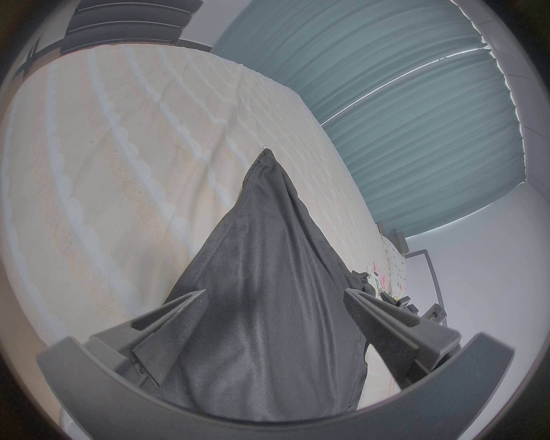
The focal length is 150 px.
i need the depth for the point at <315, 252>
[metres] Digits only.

0.275

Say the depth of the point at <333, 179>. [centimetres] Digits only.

60.4

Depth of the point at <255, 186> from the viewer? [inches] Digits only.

8.6

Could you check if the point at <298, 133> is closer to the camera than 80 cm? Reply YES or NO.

YES

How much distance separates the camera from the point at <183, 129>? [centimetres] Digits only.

16.4

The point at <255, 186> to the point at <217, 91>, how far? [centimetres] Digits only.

24.8

